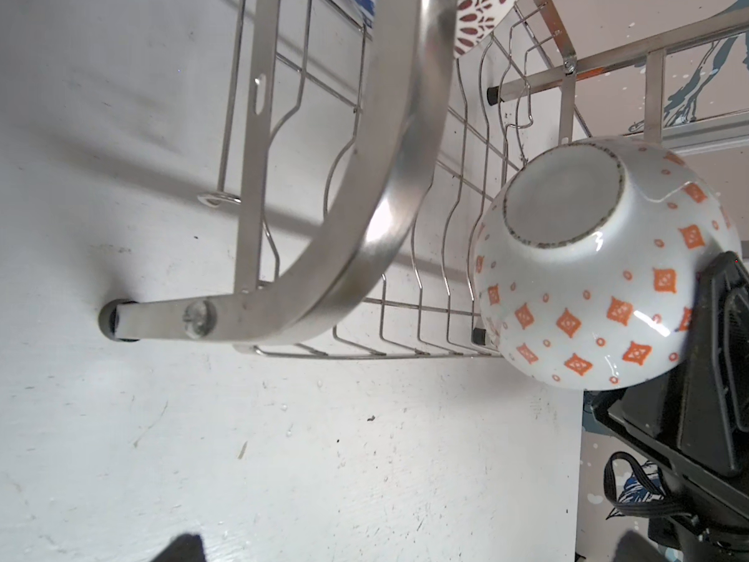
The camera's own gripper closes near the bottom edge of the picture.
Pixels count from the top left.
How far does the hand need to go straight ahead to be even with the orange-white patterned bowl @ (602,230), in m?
~0.088 m.
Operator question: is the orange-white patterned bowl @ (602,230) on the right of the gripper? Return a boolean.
True
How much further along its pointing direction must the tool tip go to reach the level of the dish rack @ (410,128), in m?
~0.020 m.
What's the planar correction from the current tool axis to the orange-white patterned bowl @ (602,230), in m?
Right by 0.074 m, up by 0.043 m.
